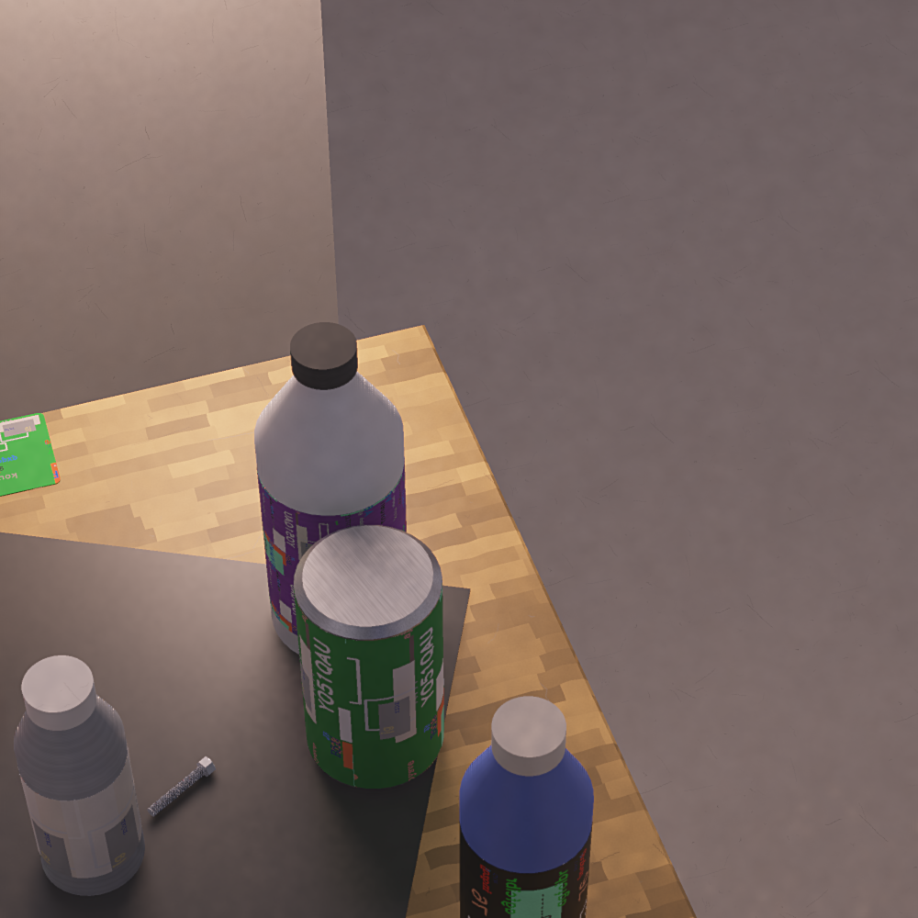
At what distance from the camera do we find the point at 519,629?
1.16 meters

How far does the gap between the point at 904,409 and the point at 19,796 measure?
162.1cm

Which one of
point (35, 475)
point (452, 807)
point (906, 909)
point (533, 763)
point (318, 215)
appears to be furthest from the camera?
point (906, 909)

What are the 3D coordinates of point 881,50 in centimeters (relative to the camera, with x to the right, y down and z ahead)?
(54.1, -52.3, 297.4)

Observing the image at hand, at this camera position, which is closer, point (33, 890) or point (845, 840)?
point (33, 890)

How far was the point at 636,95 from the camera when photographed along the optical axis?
2913 millimetres

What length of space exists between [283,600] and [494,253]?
162.2cm

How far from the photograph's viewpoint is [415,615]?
101.4cm

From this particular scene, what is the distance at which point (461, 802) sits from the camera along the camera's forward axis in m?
0.96

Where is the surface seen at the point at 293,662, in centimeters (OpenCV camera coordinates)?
(-8.2, 10.1, 114.8)

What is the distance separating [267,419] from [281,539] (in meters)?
0.06

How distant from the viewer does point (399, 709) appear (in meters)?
1.05

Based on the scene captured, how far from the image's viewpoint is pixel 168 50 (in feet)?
4.66

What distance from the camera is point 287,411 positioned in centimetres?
105.0

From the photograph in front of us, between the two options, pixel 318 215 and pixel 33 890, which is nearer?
pixel 33 890

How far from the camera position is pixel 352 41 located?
298.9cm

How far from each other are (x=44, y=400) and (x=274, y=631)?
49.2cm

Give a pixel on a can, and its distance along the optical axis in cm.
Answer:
(371, 654), 101.6 cm
